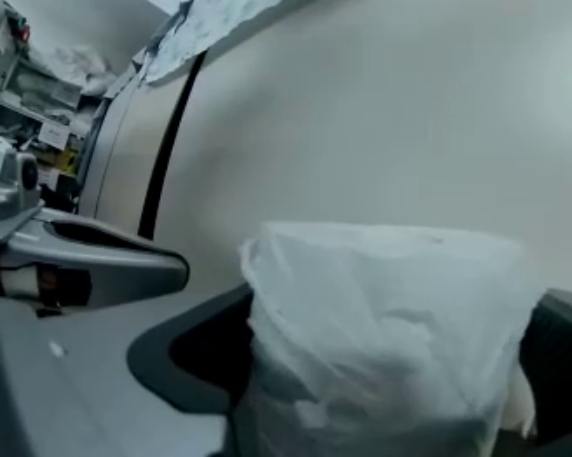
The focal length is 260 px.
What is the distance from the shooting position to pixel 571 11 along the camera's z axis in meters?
0.055

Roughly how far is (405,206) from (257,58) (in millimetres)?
316

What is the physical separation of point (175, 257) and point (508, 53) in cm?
24.9

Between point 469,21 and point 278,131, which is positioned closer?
point 469,21

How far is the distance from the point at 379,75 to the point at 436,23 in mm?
61

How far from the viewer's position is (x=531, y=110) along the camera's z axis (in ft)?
0.281

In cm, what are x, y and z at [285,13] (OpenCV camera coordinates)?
(-2.5, -29.4, 30.4)

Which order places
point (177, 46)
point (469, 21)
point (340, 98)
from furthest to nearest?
point (177, 46) > point (340, 98) > point (469, 21)

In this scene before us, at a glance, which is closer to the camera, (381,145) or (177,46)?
(381,145)

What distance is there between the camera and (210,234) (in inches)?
13.59

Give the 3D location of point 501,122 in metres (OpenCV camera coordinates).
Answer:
(0.112, -0.052, 0.099)

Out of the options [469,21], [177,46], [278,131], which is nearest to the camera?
[469,21]

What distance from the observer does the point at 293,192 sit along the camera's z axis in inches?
9.00

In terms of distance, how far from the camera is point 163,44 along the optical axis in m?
0.876

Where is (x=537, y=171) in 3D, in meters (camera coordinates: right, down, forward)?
(0.119, -0.021, 0.086)

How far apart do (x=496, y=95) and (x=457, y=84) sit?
27 millimetres

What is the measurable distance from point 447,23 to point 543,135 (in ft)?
0.369

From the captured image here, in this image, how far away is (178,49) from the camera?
66.4 cm

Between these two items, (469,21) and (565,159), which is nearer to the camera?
(565,159)

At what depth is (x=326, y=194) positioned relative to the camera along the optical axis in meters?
0.198

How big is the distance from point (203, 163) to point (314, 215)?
10.11 inches

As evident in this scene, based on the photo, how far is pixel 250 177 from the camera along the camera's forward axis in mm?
287

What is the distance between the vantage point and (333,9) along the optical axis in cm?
22.3
